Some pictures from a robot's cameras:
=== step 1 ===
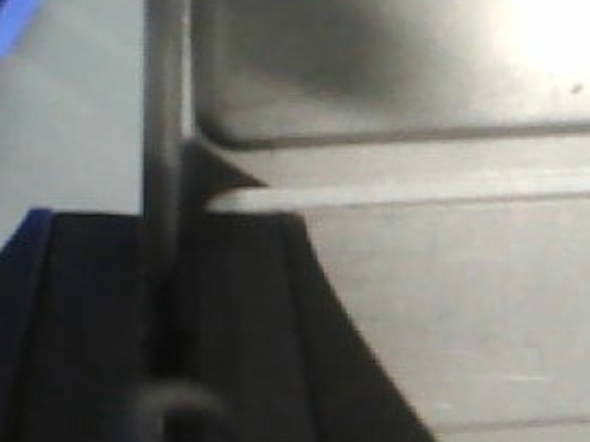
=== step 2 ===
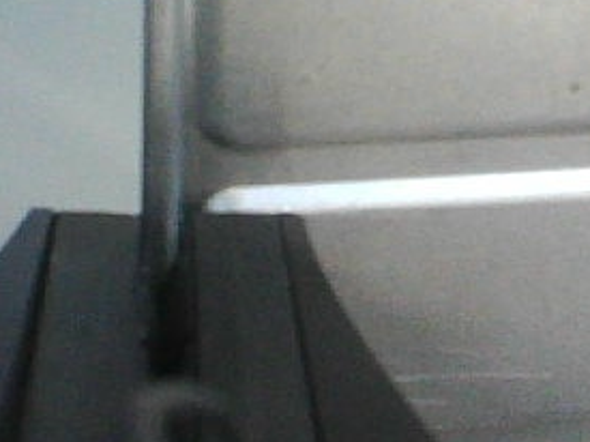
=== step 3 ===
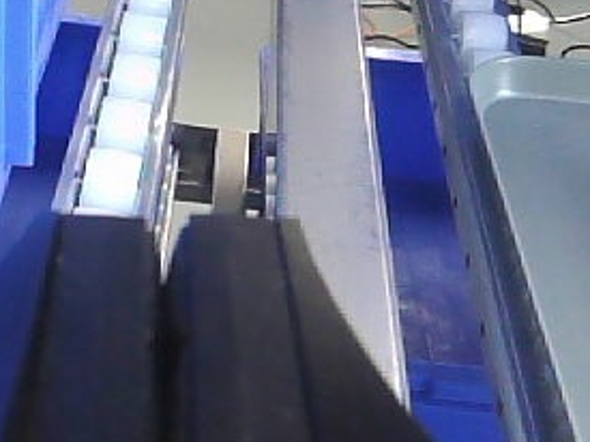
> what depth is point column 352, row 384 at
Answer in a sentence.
The distance from the camera to point column 352, row 384 is 9.0cm.
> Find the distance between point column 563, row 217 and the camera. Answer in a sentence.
From where the picture was taken, point column 563, row 217 is about 43.0cm away.
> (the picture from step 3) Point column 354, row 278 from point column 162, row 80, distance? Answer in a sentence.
The direct distance between point column 354, row 278 and point column 162, row 80 works out to 14.0cm.
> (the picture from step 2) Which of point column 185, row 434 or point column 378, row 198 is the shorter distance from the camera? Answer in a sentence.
Comparing point column 185, row 434 and point column 378, row 198, the smaller distance from the camera belongs to point column 185, row 434.
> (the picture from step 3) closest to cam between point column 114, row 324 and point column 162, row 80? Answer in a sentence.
Measured from the camera, the closer of point column 114, row 324 and point column 162, row 80 is point column 114, row 324.
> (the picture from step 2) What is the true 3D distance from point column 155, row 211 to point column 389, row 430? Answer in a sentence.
The straight-line distance between point column 155, row 211 and point column 389, row 430 is 3.9cm.
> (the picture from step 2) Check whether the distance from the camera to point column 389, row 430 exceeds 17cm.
no
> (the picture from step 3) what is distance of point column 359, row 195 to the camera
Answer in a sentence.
The z-distance from the camera to point column 359, row 195 is 41.4cm.
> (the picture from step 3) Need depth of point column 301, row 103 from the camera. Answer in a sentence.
Looking through the camera, point column 301, row 103 is about 45.4cm away.
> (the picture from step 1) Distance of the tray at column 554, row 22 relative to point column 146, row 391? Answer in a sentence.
The real-world distance between point column 146, row 391 and the tray at column 554, row 22 is approximately 7.8cm.
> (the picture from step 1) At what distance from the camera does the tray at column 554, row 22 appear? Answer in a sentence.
From the lens, the tray at column 554, row 22 is about 13.8cm away.
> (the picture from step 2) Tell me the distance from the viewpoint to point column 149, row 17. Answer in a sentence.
Along the camera's viewing axis, point column 149, row 17 is 11.5cm out.
